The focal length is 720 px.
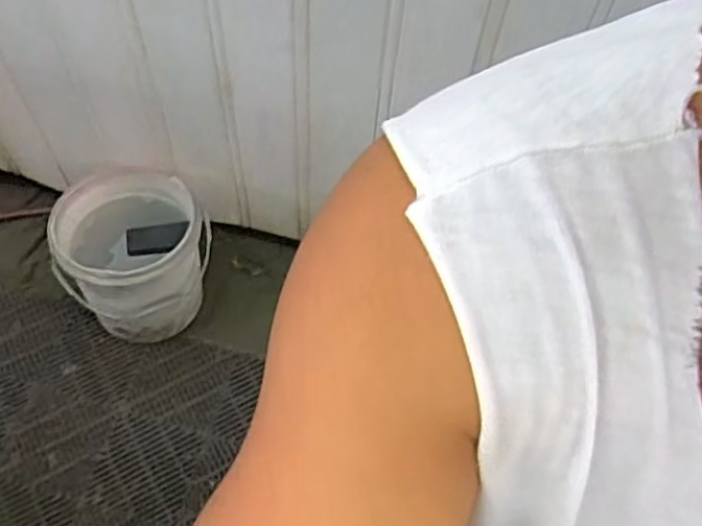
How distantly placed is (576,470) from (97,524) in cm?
147.6

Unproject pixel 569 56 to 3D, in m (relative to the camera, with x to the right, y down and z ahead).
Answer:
(0.075, -0.071, 0.249)

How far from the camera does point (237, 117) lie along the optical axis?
1522 mm

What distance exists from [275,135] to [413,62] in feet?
1.331

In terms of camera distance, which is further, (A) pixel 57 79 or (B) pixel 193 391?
(B) pixel 193 391

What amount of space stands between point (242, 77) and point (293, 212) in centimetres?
36.7

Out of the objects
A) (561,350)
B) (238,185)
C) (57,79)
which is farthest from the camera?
(238,185)

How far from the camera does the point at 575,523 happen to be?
0.256 metres

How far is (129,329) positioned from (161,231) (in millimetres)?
233

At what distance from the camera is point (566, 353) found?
0.221 m

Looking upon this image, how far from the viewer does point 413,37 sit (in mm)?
1161

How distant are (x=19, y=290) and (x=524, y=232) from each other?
5.598 ft

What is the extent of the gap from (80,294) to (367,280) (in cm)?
137.5

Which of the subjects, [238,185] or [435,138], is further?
[238,185]

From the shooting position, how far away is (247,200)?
1.671 metres

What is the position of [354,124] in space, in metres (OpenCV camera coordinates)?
(0.007, -0.265, 1.388)

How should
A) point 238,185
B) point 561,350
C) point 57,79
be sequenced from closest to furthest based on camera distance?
point 561,350
point 57,79
point 238,185

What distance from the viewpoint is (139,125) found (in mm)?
1526

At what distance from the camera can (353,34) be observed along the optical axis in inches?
46.94

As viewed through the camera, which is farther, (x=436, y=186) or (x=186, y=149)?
(x=186, y=149)

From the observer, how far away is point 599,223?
0.726 feet

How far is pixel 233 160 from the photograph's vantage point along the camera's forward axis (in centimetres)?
153.4

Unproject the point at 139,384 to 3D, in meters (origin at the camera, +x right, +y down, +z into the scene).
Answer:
(-0.477, 0.274, 1.626)
